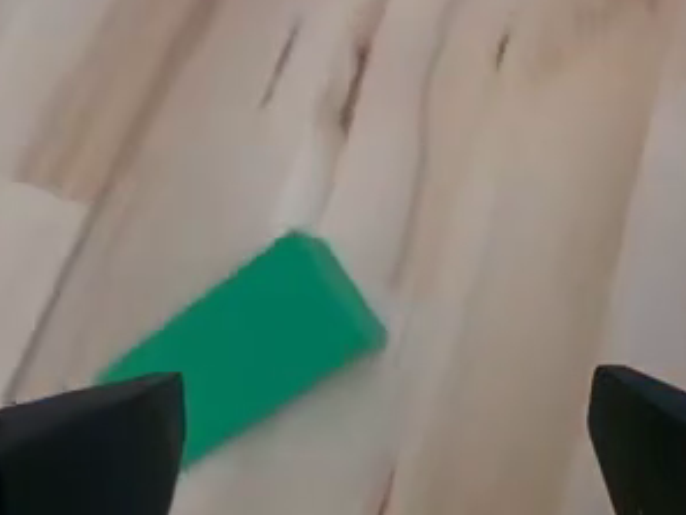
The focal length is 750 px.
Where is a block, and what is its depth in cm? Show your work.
Pixel: (255, 349)
Edge pixels: (203, 297), (279, 410)
Apparent size = sqrt((279 - 203)^2 + (410 - 297)^2) = 136 px
Actual size: about 3.1 cm
Depth = focal length * actual size / apparent size = 750 * 3.1 / 136 = 17.1 cm
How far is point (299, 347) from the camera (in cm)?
16.8
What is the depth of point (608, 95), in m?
0.209
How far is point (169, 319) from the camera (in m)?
0.174
